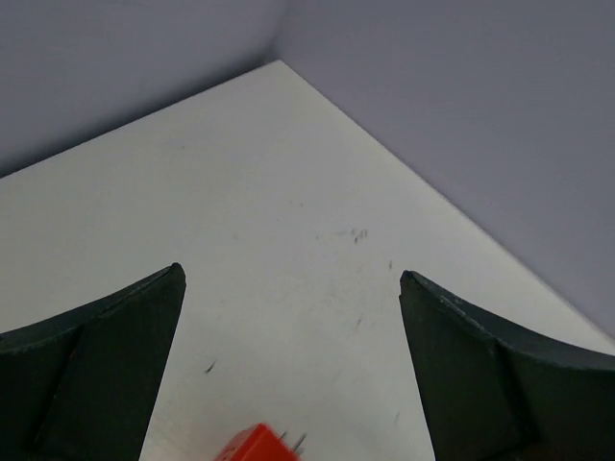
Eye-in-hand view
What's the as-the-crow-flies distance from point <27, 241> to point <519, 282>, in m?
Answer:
0.528 metres.
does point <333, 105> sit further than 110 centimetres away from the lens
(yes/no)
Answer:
No.
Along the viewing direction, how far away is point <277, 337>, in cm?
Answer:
31.2 centimetres.
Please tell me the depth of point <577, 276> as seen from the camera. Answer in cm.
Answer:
50.4 centimetres.
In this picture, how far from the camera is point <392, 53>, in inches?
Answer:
18.0 inches.
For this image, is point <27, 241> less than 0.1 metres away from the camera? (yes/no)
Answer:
No.
